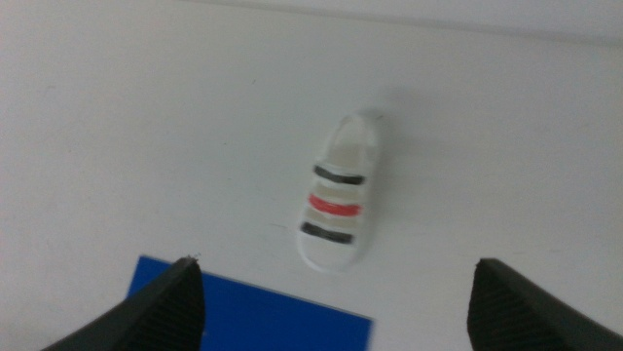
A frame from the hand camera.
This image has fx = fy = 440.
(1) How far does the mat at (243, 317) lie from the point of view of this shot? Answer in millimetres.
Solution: approx. 360 millimetres
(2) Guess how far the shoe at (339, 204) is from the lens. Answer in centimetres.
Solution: approx. 33.6 centimetres
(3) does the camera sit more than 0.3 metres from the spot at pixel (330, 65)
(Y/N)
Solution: Y
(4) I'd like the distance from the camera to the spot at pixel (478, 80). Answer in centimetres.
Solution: approx. 38.1 centimetres
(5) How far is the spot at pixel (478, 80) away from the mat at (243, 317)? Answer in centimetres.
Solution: approx. 28.1 centimetres
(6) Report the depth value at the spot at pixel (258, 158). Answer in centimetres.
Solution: approx. 39.0 centimetres
